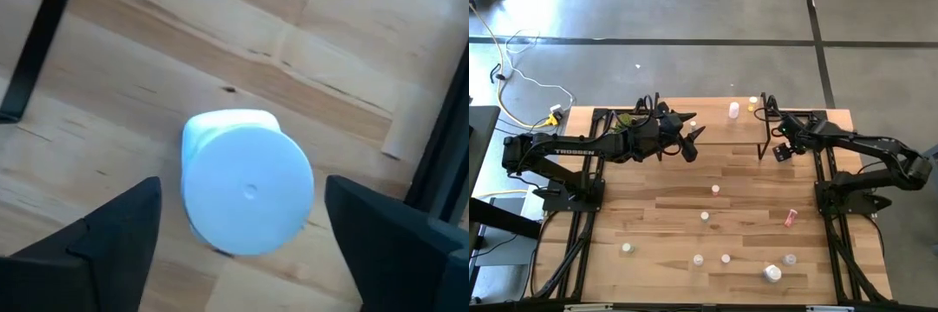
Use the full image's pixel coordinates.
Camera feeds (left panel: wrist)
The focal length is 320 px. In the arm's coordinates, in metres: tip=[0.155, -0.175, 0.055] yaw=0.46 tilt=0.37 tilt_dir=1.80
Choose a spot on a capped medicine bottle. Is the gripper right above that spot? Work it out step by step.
Capped medicine bottle: at (248, 193)
Where the gripper would land: (249, 189)
Error right in the picture ~ -0.004 m
Error up in the picture ~ 0.002 m
Picture right, in the arm's axes = (cos(yaw), sin(yaw)) = (cos(0.46), sin(0.46)) = (0.896, 0.444)
Picture up, in the arm's axes = (-sin(yaw), cos(yaw)) = (-0.444, 0.896)
Move = error right * picture right + error up * picture up = -0.004 * (0.896, 0.444) + 0.002 * (-0.444, 0.896) = (-0.004, 0.000) m
Target = tip + move = (0.155, -0.175) + (-0.004, 0.000) = (0.151, -0.175) m
Length of the move = sqrt((-0.004)**2 + 0.000**2) = 0.004 m
Lined up (within 0.02 m)? 0.004 < 0.02, so yes
